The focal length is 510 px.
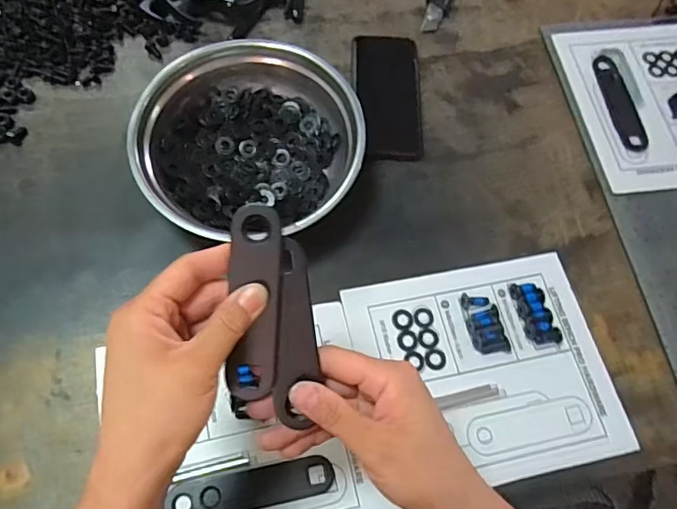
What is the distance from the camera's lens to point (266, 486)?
418 mm

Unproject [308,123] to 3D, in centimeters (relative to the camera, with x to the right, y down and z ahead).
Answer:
(-3.3, -14.1, 54.0)

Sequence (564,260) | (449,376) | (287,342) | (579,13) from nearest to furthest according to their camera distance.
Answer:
1. (287,342)
2. (449,376)
3. (564,260)
4. (579,13)

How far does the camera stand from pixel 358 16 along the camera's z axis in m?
0.630

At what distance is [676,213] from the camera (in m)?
0.555

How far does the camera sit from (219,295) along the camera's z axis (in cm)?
29.1

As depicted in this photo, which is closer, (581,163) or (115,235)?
(115,235)

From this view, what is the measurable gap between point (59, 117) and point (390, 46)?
38.1 centimetres

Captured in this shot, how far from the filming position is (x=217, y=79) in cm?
54.2

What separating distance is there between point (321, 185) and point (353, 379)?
0.856 feet

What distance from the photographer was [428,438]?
28.0 centimetres

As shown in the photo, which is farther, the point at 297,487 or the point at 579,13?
the point at 579,13

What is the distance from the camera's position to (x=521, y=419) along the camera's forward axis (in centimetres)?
45.7

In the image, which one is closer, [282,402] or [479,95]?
[282,402]

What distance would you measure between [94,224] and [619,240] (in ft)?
1.768

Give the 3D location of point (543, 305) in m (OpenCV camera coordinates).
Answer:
(0.195, 0.048, 0.490)

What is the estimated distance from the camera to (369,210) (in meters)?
0.526

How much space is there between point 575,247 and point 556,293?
0.193 ft

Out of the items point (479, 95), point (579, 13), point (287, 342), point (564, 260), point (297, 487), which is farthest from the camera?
point (579, 13)

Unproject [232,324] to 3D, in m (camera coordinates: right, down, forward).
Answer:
(-0.057, 0.038, 0.271)

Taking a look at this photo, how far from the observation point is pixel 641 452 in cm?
45.8

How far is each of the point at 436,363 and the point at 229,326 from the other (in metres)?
0.254

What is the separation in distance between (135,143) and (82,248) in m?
0.118
